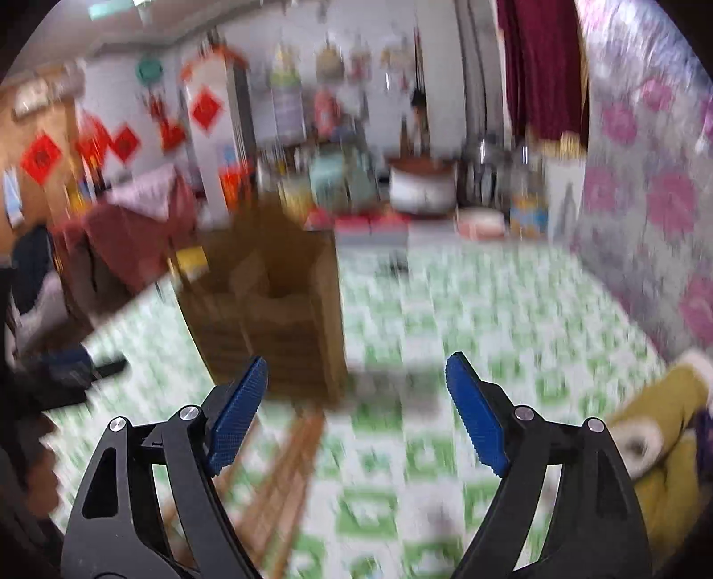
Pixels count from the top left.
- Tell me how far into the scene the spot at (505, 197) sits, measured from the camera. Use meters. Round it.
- 0.72 meters
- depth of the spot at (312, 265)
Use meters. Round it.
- 0.25 meters
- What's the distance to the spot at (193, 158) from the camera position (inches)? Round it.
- 92 inches
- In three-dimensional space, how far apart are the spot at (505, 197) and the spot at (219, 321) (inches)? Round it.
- 32 inches
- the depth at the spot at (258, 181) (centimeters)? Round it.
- 98 centimeters
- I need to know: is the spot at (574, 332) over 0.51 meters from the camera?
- No
